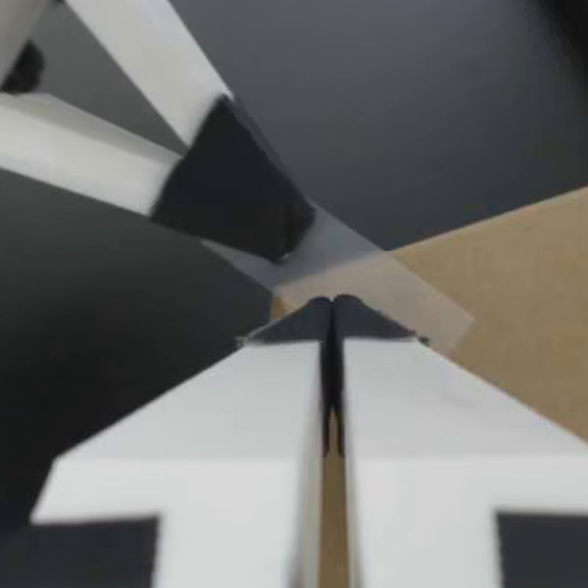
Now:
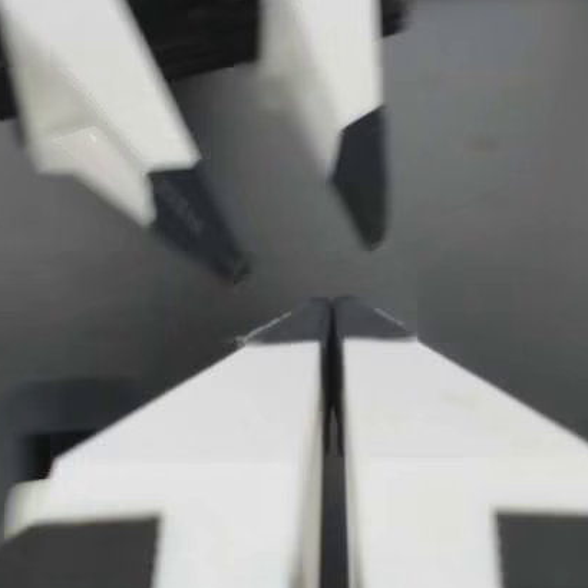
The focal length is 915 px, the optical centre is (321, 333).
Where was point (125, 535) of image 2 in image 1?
on the gripper
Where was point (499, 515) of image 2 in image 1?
on the gripper
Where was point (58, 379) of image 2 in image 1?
out of view
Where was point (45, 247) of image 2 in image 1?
out of view
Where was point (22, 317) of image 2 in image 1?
out of view
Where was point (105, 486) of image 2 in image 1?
on the gripper
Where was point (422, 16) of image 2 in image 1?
out of view
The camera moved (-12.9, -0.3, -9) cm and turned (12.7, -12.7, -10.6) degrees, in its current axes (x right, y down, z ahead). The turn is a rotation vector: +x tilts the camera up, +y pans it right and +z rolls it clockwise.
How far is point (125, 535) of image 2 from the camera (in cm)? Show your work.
In image 1: it moves with the camera, so can't triangulate
Estimated depth ≈ 6.1 cm
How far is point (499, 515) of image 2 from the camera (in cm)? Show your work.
In image 1: it moves with the camera, so can't triangulate
Estimated depth ≈ 6.2 cm
